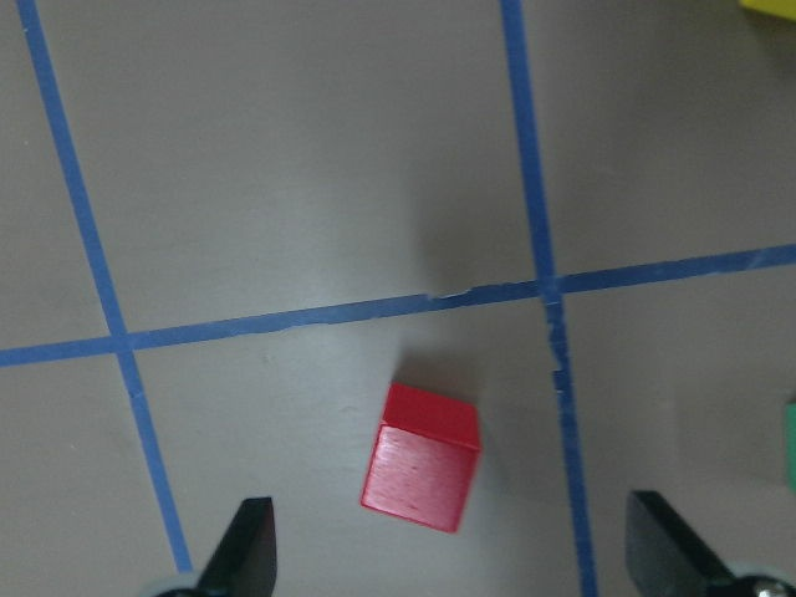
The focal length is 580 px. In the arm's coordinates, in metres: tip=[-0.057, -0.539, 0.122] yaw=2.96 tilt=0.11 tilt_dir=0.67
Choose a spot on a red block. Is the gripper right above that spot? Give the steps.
Red block: pixel (427, 448)
Where the gripper would land: (447, 365)
Error right in the picture ≈ -0.009 m
Error up in the picture ≈ -0.025 m
Picture right, in the arm's axes = (cos(yaw), sin(yaw)) = (cos(2.96), sin(2.96)) = (-0.984, 0.181)
Picture up, in the arm's axes = (-sin(yaw), cos(yaw)) = (-0.181, -0.984)
Move = error right × picture right + error up × picture up = -0.009 × (-0.984, 0.181) + (-0.025) × (-0.181, -0.984) = (0.013, 0.023) m
New position = tip + move = (-0.057, -0.539) + (0.013, 0.023) = (-0.044, -0.516) m
Distance to move = √(0.013² + 0.023²) = 0.026 m
Lined up (within 0.02 m)? 0.026 ≥ 0.02, so no
